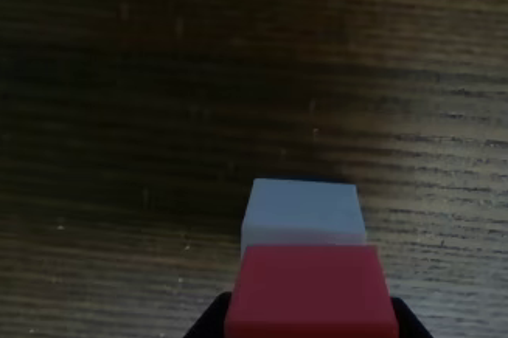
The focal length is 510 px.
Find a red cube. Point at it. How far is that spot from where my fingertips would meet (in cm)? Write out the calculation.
Where the fingertips would meet: pixel (305, 328), depth ≈ 9.6 cm
Red cube: pixel (309, 318), depth ≈ 7.9 cm
Forward = object depth - fingertip depth = 7.9 - 9.6 = -1.7 cm
Right of the fingertips ≈ 0.1 cm
Down from the fingertips ≈ -0.8 cm
Total distance = √(forward² + right² + down²) = √((-1.7)² + 0.1² + (-0.8)²) = 1.9 cm
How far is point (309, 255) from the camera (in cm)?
9.6
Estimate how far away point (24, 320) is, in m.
0.140
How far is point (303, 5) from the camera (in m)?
0.116
